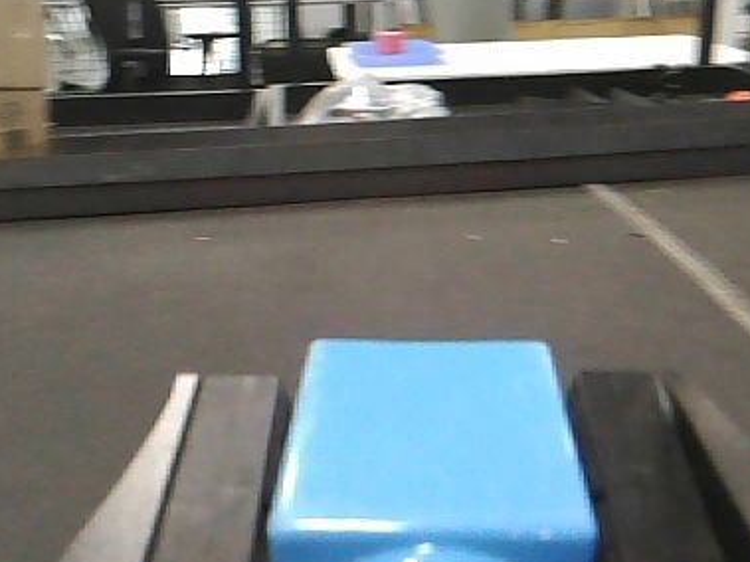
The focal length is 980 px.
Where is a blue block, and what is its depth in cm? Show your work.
Pixel: (434, 533)
Edge pixels: (272, 513), (592, 513)
Size in the image = 592 - 272 = 320 px
True size ~ 2.8 cm
Depth = focal length * true size / size in the image = 980 * 2.8 / 320 = 8.6 cm
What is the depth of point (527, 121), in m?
1.418
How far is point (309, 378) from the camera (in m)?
0.104
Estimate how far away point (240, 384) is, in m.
0.106
